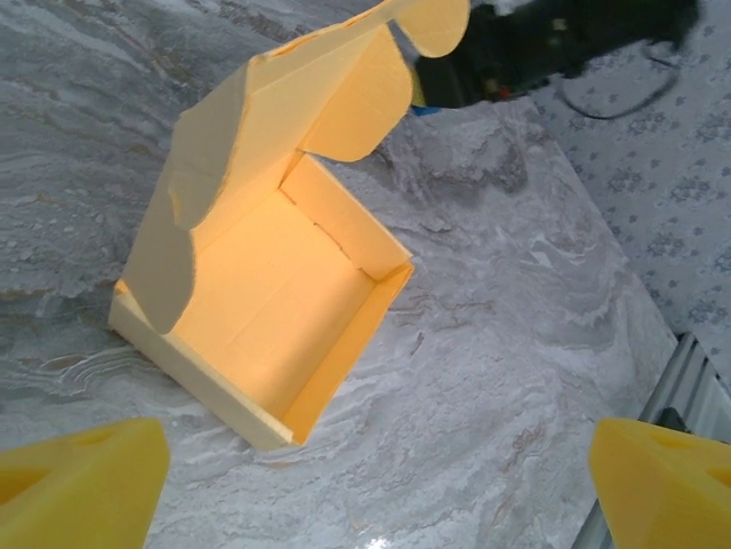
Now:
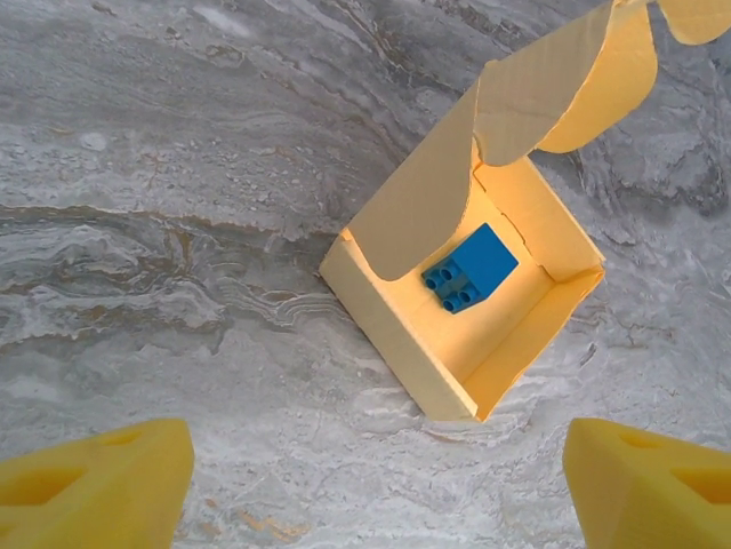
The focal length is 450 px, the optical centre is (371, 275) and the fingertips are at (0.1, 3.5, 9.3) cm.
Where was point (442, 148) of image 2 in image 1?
[160, 204]
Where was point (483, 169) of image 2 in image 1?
[288, 184]
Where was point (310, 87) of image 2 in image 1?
[75, 119]
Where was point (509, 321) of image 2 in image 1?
[335, 330]
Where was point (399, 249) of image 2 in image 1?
[162, 304]
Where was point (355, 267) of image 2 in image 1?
[138, 319]
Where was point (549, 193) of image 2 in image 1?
[351, 200]
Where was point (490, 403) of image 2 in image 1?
[309, 423]
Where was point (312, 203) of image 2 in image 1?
[93, 250]
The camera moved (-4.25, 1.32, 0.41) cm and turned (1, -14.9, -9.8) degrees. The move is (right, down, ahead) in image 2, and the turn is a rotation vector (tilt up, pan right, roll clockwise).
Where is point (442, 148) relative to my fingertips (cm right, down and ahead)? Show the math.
Match in image 1: (160, 204)
Lens distortion: small
Corrected for the turn = (160, 204) rotated by (-1, 14.9, 9.8) degrees = (303, 195)
Parallax in x = 303 − 442 = -139 px
Pixels from centre = 303 − 371 = -68 px
Depth = (focal length × move right − pixels from centre × move ahead) / parallax = (450 × (-4.25) − (-68) × 0.41) / (-139) = (-1912.5 − (-27.88)) / (-139) = -1884.62 / (-139) = 13.6 cm
Right of the camera = (x − centre x) × depth / focal length = (442 − 371) × 13.6 / 450 = 2.1 cm
Down from the camera = (y − centre y) × depth / focal length = (148 − 275) × 13.6 / 450 = -3.8 cm
Offset = (right, down, depth) − fingertips = (2.1, -3.8, 13.6) − (0.1, 3.5, 9.3) = (2.0, -7.3, 4.3) cm
Between the fingers? no
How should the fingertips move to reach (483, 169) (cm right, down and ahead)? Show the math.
Match in image 1: (288, 184)
Lens distortion: small
Corrected for the turn = (288, 184) rotated by (-1, 14.9, 9.8) degrees = (421, 190)
Parallax in x = 421 − 483 = -62 px
Pixels from centre = 421 − 371 = 50 px
Depth = (focal length × move right − pixels from centre × move ahead) / parallax = (450 × (-4.25) − 50 × 0.41) / (-62) = (-1912.5 − 20.5) / (-62) = -1933 / (-62) = 31.2 cm
Right of the camera = (x − centre x) × depth / focal length = (483 − 371) × 31.2 / 450 = 7.8 cm
Down from the camera = (y − centre y) × depth / focal length = (169 − 275) × 31.2 / 450 = -7.3 cm
Offset = (right, down, depth) − fingertips = (7.8, -7.3, 31.2) − (0.1, 3.5, 9.3) = (7.7, -10.8, 21.9) cm
Between the fingers? no
